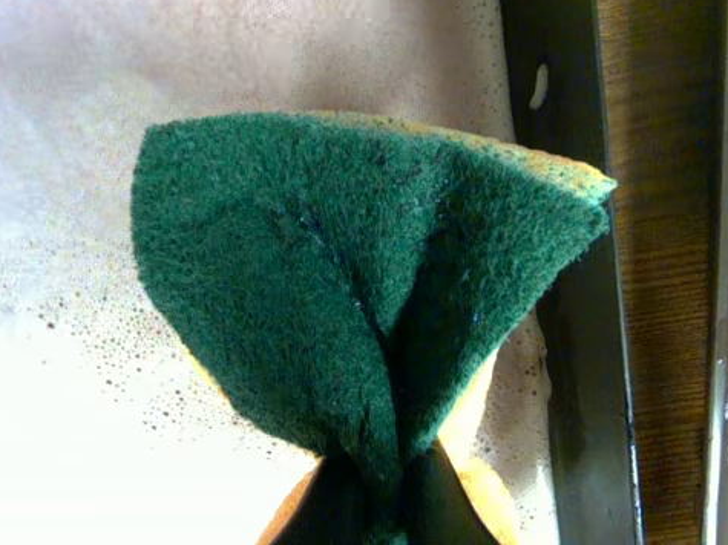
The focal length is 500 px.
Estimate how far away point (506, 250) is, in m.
0.069
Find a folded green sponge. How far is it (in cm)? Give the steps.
Location: (360, 254)
Edges: (149, 127), (487, 357)
Apparent span = sqrt((487 - 149)**2 + (357 - 127)**2) = 409 px
True span ~ 5.8 cm
Depth = focal length * true span / apparent span = 500 * 5.8 / 409 = 7.1 cm
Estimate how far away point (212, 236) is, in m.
0.072
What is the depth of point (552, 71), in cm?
11.3
